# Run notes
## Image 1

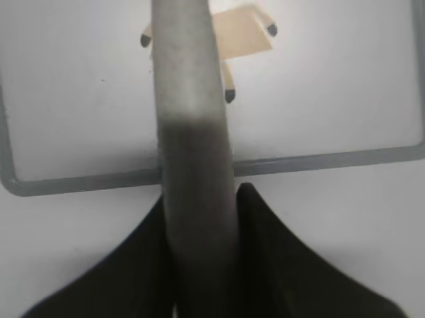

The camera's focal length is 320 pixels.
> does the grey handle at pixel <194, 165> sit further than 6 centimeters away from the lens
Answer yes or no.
yes
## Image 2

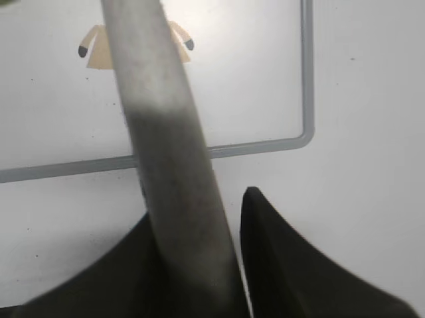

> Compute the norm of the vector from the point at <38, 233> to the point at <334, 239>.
20.7 centimeters or so.
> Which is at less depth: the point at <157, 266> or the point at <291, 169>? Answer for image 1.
The point at <157, 266> is closer to the camera.
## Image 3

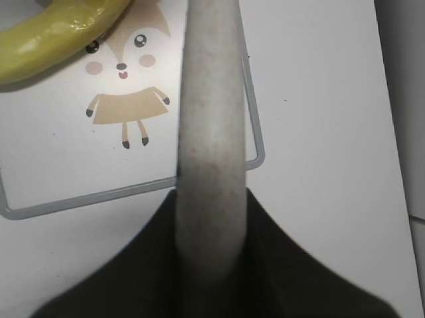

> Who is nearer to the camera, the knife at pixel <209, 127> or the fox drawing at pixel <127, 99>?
The knife sits closer.
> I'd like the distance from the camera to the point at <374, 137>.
It's 31.4 centimeters away.
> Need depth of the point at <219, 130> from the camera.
It's roughly 8.3 centimeters from the lens.
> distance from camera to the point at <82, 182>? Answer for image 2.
21.4 centimeters from the camera.
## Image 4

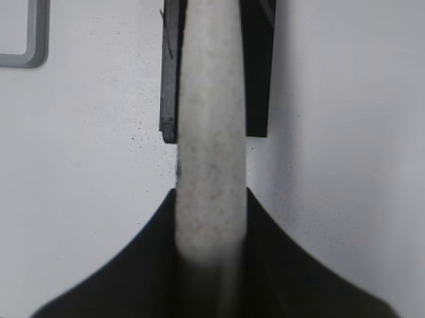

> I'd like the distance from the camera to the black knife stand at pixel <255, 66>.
It's 23.0 centimeters away.
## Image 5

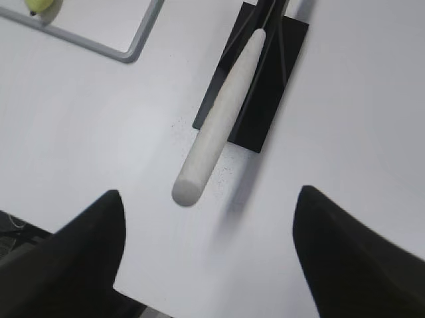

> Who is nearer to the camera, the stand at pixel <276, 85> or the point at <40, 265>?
Going with the point at <40, 265>.
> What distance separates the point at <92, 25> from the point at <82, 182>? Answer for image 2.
About 9.8 centimeters.
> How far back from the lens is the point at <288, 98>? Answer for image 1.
17.4 centimeters.
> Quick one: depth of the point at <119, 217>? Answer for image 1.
The depth is 18.5 centimeters.
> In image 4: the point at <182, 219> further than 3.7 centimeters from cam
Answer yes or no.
yes
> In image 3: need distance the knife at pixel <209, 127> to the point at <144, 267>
I'd say 3.6 centimeters.
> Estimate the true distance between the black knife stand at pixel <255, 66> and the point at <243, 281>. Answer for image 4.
17.2 centimeters
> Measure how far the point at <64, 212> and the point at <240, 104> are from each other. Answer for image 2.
Just about 13.5 centimeters.
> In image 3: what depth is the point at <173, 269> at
8.2 centimeters from the camera.
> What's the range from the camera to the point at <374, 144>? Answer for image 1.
Roughly 17.6 centimeters from the viewpoint.
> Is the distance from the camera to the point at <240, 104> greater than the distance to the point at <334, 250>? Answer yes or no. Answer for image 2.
no
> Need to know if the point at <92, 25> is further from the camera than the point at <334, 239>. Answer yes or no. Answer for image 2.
no
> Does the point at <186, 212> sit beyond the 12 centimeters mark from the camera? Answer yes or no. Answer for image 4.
no
